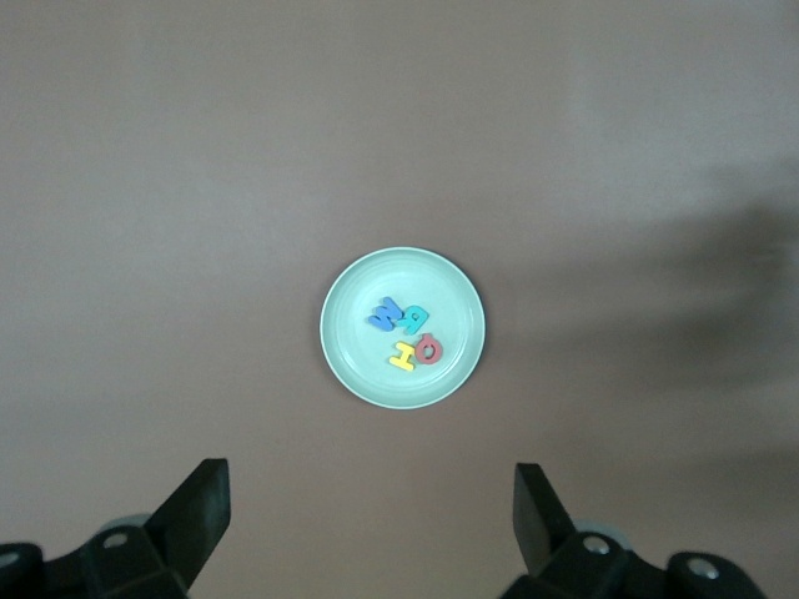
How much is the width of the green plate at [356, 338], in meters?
0.202 m
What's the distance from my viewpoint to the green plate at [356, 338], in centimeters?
61.0 cm
